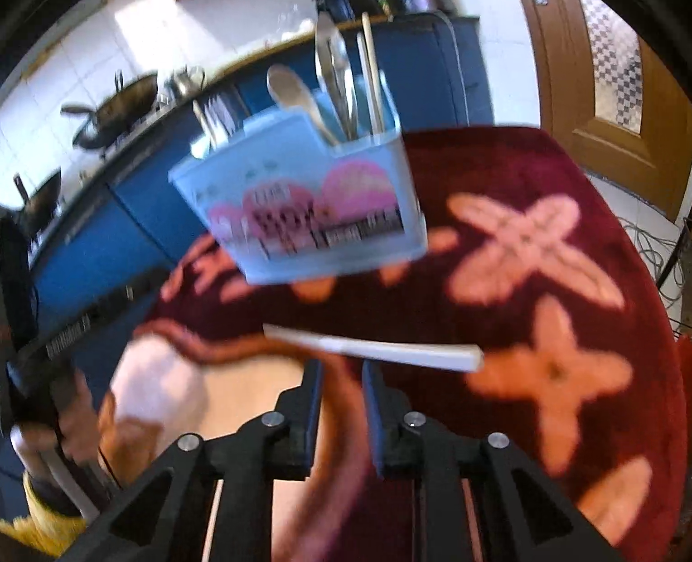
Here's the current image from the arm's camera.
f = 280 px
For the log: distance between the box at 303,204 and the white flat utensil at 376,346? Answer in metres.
In the real scene, the box at 303,204 and the white flat utensil at 376,346 are separated by 0.112 metres, point to point.

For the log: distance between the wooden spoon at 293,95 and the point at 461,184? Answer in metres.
In the real scene, the wooden spoon at 293,95 and the point at 461,184 are separated by 0.191 metres, point to point.

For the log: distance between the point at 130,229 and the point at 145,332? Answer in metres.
In the real scene, the point at 130,229 and the point at 145,332 are separated by 0.403 metres, point to point.

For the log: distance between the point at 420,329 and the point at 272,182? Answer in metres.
In the real scene, the point at 420,329 and the point at 272,182 are separated by 0.143 metres, point to point.

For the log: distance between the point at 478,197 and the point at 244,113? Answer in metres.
In the real scene, the point at 478,197 and the point at 244,113 are separated by 0.610 metres, point to point.

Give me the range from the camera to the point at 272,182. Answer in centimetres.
The camera is separated from the point at 272,182 by 18.4 centimetres.

